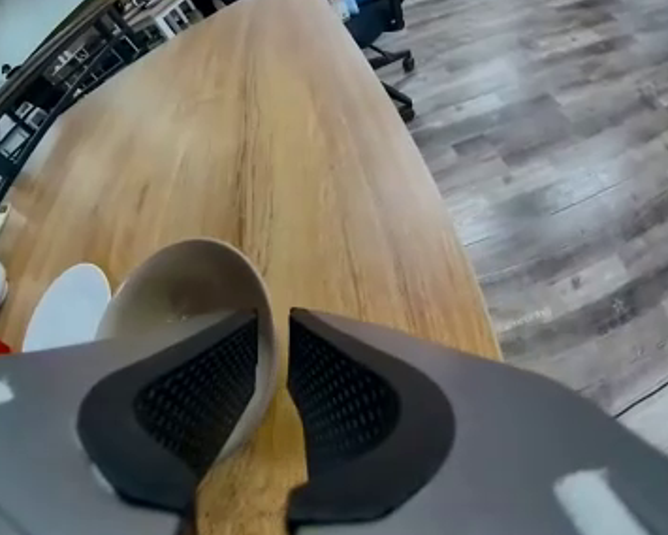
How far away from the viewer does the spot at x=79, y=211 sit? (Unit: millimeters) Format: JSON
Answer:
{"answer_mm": 293}
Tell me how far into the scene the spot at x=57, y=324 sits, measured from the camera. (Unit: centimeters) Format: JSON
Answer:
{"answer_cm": 21.8}
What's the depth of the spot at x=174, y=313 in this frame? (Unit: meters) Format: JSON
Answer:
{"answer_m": 0.138}
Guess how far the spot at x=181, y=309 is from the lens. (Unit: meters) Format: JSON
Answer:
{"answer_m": 0.138}
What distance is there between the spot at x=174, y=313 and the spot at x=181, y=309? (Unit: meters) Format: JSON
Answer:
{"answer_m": 0.005}
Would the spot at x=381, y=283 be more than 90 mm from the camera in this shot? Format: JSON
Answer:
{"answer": true}
